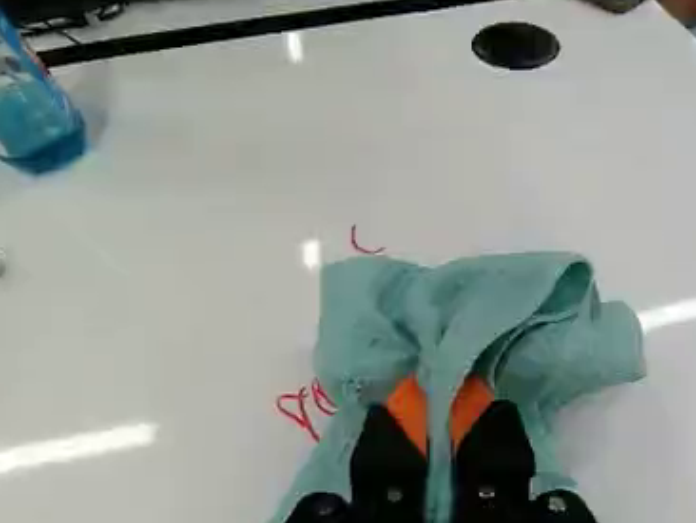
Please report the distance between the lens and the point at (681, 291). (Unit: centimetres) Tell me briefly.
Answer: Relative to the camera, the point at (681, 291) sits at a depth of 26.4 cm.
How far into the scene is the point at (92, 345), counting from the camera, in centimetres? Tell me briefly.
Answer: The point at (92, 345) has a depth from the camera of 31.3 cm.
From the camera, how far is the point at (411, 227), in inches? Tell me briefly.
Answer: The depth of the point at (411, 227) is 13.3 in.
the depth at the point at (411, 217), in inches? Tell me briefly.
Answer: The z-distance from the camera to the point at (411, 217) is 13.5 in.
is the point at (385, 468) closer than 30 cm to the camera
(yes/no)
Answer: Yes
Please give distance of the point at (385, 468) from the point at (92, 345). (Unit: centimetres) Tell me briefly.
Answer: The straight-line distance between the point at (385, 468) and the point at (92, 345) is 25.3 cm.
